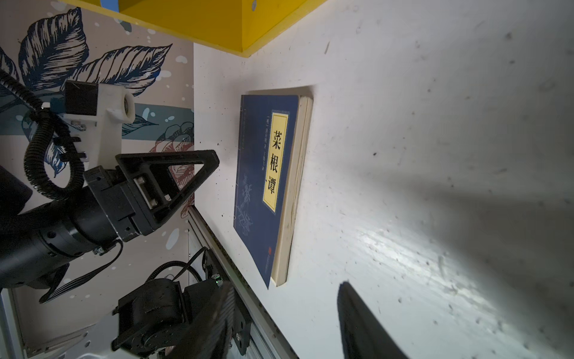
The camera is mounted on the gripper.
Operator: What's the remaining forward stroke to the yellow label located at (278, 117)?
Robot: Approx. 14.0 centimetres
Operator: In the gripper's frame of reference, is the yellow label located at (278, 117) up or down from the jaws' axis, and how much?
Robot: Up 4.6 centimetres
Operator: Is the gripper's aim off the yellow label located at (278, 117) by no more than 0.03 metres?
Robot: No
